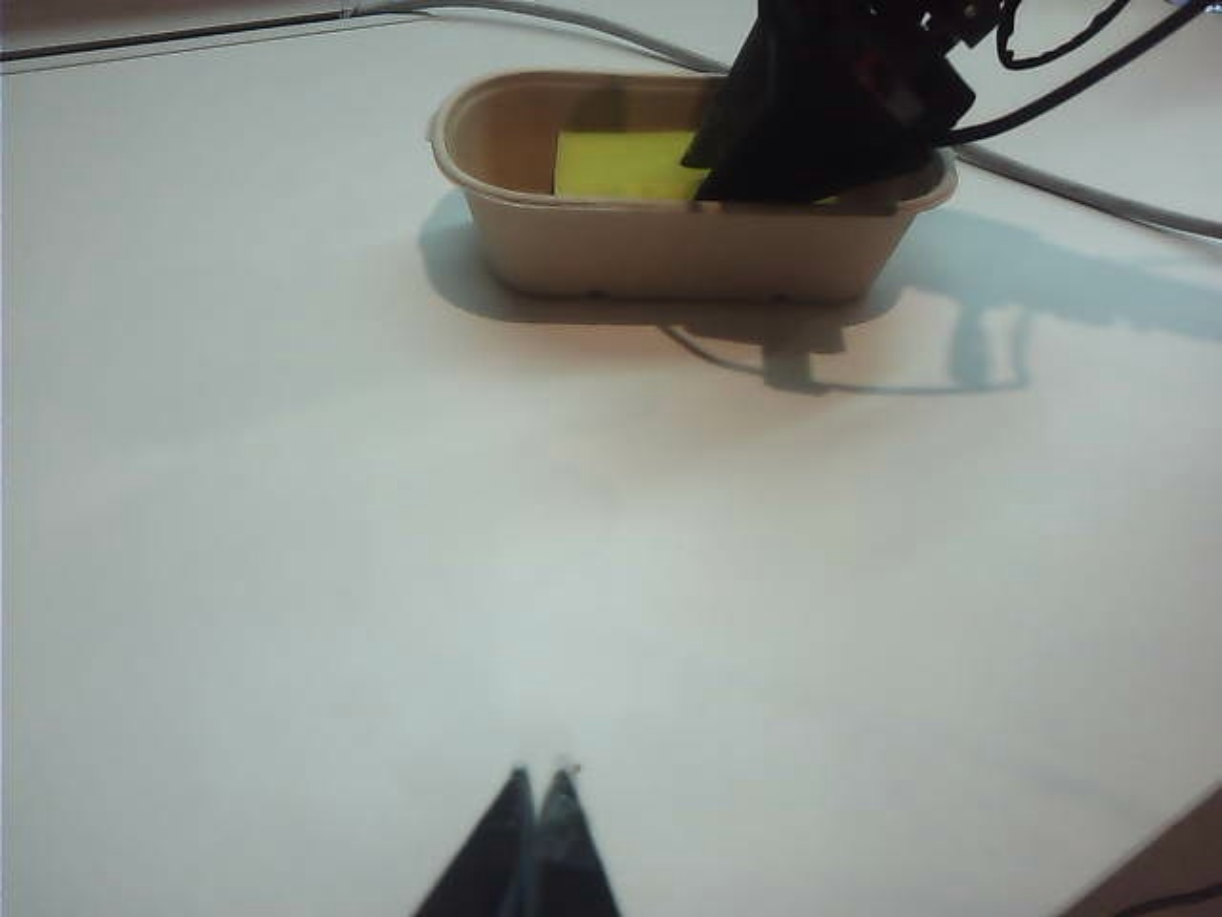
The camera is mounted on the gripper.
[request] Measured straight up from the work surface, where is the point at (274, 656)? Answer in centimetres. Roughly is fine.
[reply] Relative to the work surface, the height of the point at (274, 656) is 0cm.
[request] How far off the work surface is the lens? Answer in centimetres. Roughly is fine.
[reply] The lens's height over the work surface is 19cm.
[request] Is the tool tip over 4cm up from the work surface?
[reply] yes
